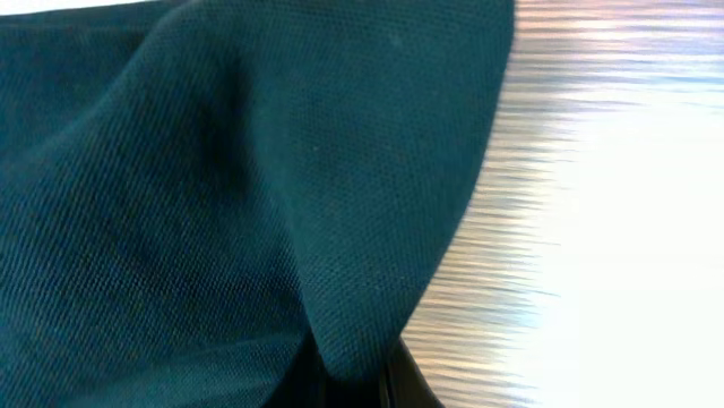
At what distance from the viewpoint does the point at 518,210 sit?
0.285 ft

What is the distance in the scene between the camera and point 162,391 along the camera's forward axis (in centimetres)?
11.8

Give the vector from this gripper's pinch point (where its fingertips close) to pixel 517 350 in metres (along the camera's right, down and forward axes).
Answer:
(0.042, 0.004, 0.001)

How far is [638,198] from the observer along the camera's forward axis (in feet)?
0.268

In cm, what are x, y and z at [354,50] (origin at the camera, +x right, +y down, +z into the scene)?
(-0.1, -3.7, 8.9)

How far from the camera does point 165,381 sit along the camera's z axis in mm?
117

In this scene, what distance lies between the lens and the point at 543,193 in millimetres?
85

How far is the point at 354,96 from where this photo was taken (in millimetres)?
91

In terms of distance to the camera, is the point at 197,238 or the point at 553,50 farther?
the point at 197,238

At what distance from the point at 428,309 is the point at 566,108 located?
5.9cm

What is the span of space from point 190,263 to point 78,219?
0.103 feet

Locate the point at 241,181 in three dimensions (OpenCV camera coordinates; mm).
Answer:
(-33, -6, 103)

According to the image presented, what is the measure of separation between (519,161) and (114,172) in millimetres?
104

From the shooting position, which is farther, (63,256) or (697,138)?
(63,256)

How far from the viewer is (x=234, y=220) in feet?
0.346

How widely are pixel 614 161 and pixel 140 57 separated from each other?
119 millimetres

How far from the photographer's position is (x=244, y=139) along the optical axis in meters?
0.100

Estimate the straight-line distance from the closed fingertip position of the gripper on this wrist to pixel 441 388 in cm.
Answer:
3.0

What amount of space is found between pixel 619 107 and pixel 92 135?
0.128 m

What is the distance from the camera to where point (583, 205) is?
0.084m

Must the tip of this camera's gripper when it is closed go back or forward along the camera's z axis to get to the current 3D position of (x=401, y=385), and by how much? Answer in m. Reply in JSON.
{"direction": "back", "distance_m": 0.034}

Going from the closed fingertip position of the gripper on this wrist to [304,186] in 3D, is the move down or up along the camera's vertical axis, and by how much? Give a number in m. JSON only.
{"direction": "up", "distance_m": 0.039}

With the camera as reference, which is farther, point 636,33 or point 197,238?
point 197,238

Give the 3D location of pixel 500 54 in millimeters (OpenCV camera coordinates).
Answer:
(32, -33, 81)

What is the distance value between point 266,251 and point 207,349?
39 millimetres
